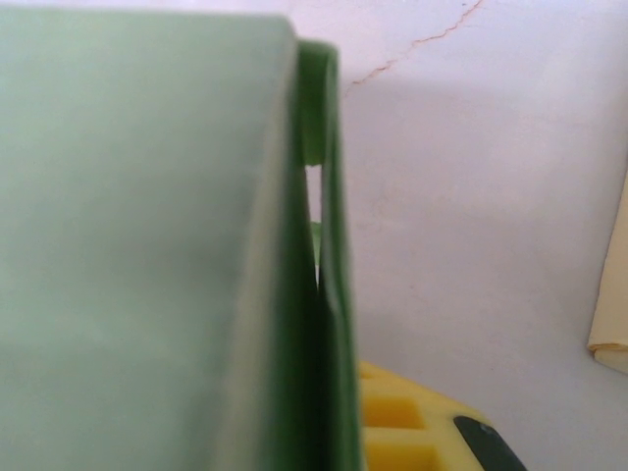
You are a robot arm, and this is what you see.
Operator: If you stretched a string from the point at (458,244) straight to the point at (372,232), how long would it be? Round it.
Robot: Straight-line distance, the point at (458,244) to the point at (372,232): 3 cm.
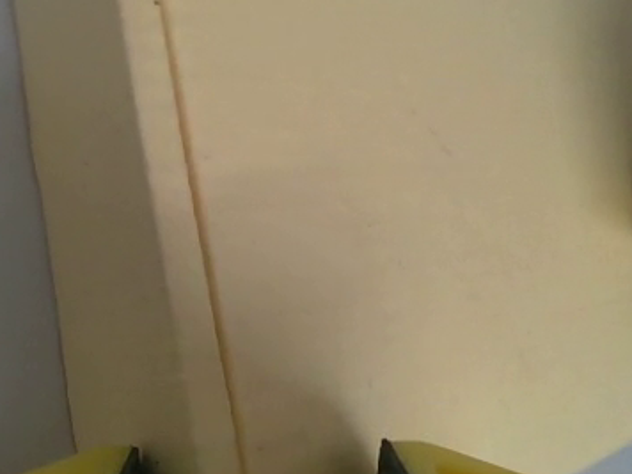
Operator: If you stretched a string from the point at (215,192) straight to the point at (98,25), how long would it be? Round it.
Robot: Straight-line distance, the point at (215,192) to the point at (98,25): 3 cm.
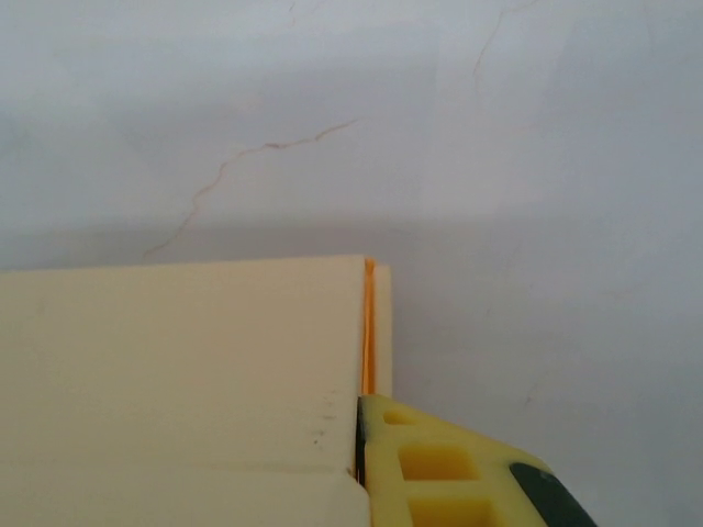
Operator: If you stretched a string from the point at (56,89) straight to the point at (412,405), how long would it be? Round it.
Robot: Straight-line distance, the point at (56,89) to the point at (412,405): 27 cm.
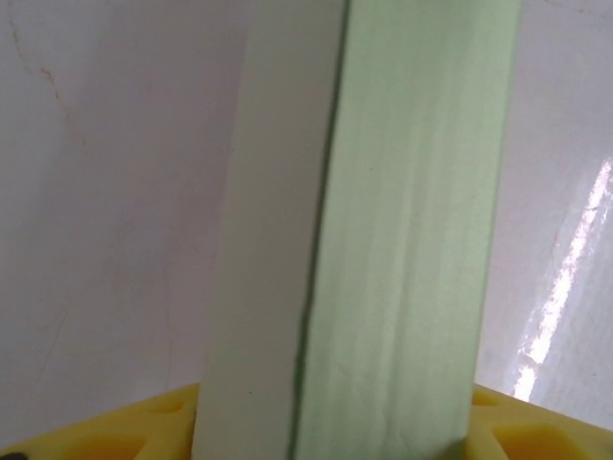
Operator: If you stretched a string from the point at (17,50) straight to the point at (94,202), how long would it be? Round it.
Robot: Straight-line distance, the point at (17,50) to the point at (94,202): 7 cm.
